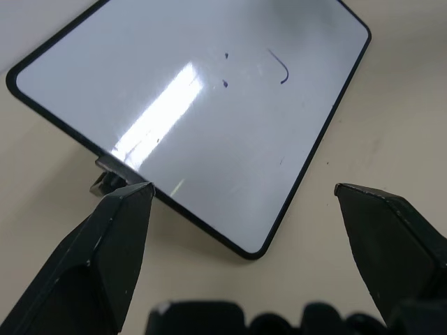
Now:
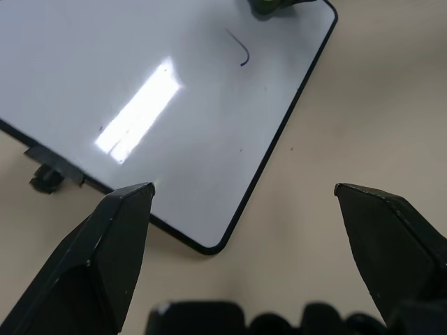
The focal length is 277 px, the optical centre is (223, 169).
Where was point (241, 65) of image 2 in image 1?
[281, 82]
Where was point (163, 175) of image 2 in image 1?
[211, 183]
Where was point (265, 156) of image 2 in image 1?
[304, 168]
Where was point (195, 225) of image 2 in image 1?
[240, 230]
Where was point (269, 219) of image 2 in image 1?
[307, 228]
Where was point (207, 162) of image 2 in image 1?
[250, 173]
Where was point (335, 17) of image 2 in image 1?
[369, 35]
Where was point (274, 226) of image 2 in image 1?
[313, 235]
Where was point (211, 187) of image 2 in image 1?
[254, 195]
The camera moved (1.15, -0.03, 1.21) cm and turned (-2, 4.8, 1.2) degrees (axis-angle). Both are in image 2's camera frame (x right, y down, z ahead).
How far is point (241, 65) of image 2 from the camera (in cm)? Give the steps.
In image 1: (281, 82)
Lens distortion: small
With the camera's turn undone = (281, 82) rotated by (2, -4.8, -1.2) degrees = (256, 72)
Parallax in x = 256 − 241 = 15 px
Pixels from centre = 256 − 223 = 33 px
Depth = (focal length × move right − pixels from centre × move ahead) / parallax = (277 × 1.15 − 33 × 1.21) / 15 = (318.55 − 39.93) / 15 = 278.62 / 15 = 18.6 cm
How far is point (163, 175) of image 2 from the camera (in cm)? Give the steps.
In image 1: (211, 183)
Lens distortion: small
With the camera's turn undone = (211, 183) rotated by (2, -4.8, -1.2) degrees = (188, 174)
Parallax in x = 188 − 163 = 25 px
Pixels from centre = 188 − 223 = -35 px
Depth = (focal length × move right − pixels from centre × move ahead) / parallax = (277 × 1.15 − (-35) × 1.21) / 25 = (318.55 − (-42.35)) / 25 = 360.9 / 25 = 14.4 cm
